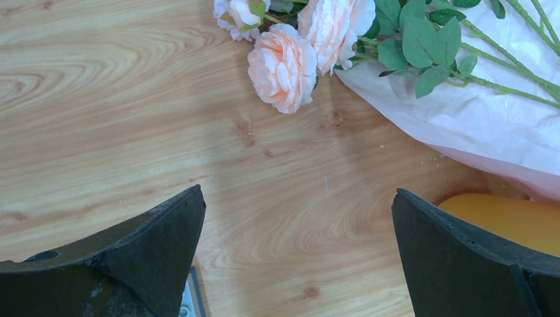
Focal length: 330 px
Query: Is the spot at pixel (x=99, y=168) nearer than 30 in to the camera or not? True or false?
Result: True
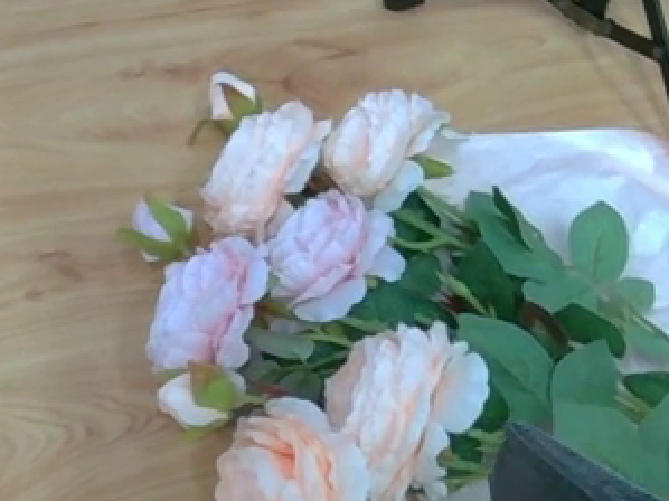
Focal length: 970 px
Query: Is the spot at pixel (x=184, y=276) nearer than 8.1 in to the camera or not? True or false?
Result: False
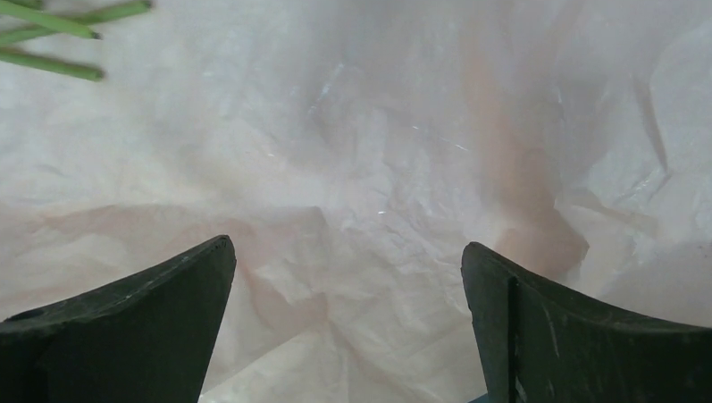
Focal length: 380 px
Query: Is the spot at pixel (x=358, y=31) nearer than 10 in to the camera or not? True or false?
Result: True
